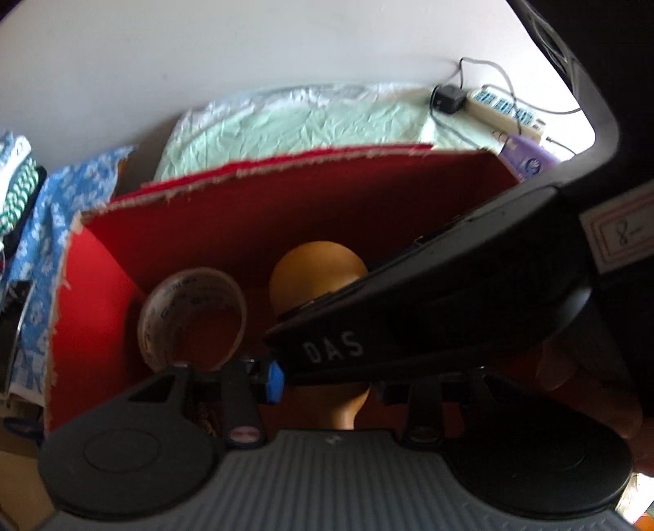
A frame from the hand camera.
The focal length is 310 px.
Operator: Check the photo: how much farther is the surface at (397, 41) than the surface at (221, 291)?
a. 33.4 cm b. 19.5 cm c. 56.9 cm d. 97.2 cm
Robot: b.
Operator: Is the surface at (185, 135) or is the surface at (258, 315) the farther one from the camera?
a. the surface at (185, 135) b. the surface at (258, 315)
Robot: a.
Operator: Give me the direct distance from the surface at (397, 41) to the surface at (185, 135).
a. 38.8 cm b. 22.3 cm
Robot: a.
